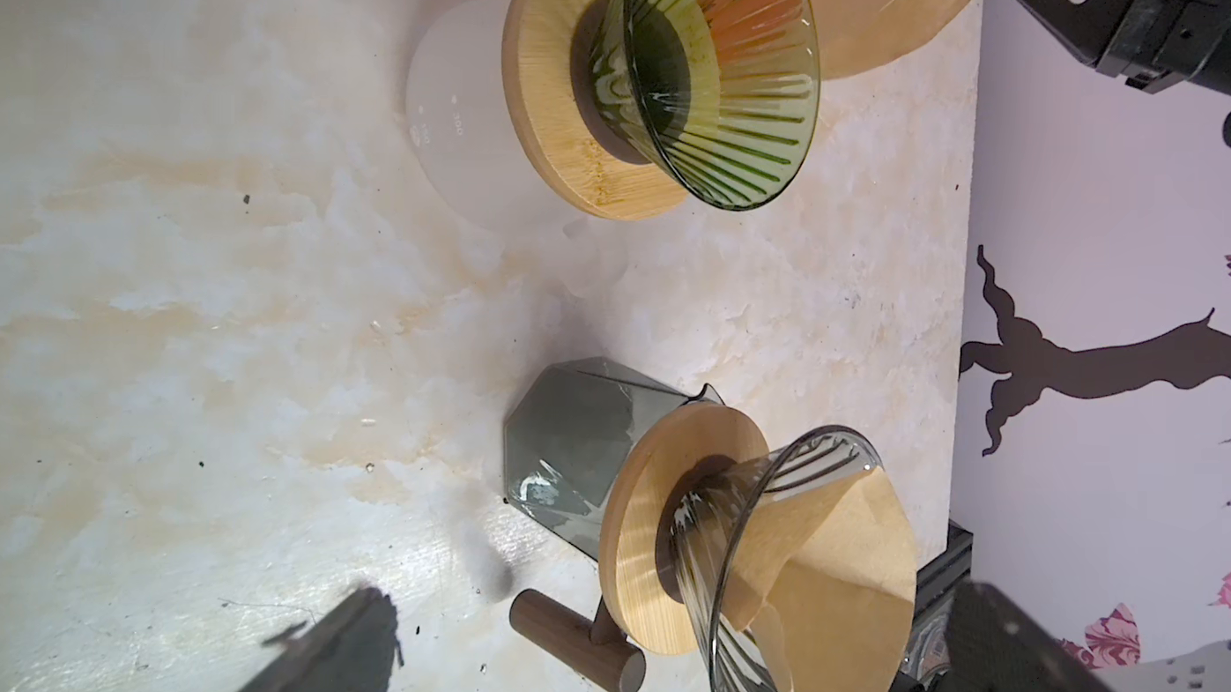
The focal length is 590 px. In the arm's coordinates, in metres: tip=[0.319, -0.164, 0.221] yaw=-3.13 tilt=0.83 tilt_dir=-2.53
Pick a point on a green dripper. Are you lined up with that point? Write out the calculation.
Green dripper: at (718, 42)
Spot straight below the gripper: (324, 403)
Error right in the picture ≈ 0.114 m
Error up in the picture ≈ 0.138 m
Picture right, in the arm's axes = (cos(yaw), sin(yaw)) = (cos(-3.13), sin(-3.13)) = (-1.000, -0.012)
Picture up, in the arm's axes = (-sin(yaw), cos(yaw)) = (0.012, -1.000)
Move = error right × picture right + error up × picture up = 0.114 × (-1.000, -0.012) + 0.138 × (0.012, -1.000) = (-0.112, -0.139) m
Target = tip + move = (0.319, -0.164) + (-0.112, -0.139) = (0.207, -0.303) m
Distance to move = √((-0.112)² + (-0.139)²) = 0.179 m
Lined up (within 0.02 m)? 0.179 ≥ 0.02, so no
